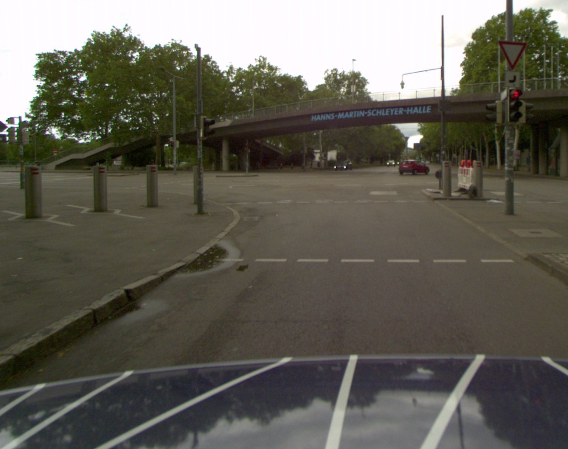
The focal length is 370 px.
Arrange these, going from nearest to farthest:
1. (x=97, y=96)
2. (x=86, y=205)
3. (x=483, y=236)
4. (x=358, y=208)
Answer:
(x=483, y=236)
(x=358, y=208)
(x=86, y=205)
(x=97, y=96)

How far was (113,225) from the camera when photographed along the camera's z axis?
1048cm

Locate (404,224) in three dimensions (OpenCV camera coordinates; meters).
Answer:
(3.10, 0.02, 9.15)

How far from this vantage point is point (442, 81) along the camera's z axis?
48.4ft

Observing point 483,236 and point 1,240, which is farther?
point 1,240

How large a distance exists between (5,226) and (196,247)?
17.8 ft

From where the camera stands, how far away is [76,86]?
5446 cm

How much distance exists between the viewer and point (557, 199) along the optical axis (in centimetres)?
1319

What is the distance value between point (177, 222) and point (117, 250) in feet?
9.50

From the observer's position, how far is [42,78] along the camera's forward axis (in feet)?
174

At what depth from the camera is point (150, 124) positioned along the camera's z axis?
48903 mm

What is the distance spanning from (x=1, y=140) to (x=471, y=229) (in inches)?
860

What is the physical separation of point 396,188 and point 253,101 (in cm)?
3635

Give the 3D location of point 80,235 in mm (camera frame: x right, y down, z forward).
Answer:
(-4184, 143, 9164)

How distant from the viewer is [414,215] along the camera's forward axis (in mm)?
10291

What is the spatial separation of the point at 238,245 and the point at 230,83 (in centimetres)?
5210

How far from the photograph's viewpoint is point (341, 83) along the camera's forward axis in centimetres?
7400

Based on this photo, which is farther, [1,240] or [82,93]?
[82,93]

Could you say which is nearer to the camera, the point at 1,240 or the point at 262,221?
the point at 1,240

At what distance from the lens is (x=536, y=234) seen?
7.10 m

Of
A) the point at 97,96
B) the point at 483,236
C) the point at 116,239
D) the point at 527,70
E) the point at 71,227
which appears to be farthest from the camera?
the point at 97,96

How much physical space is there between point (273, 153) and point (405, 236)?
6755 centimetres

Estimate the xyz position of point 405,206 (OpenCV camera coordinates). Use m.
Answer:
(4.16, -0.58, 12.17)
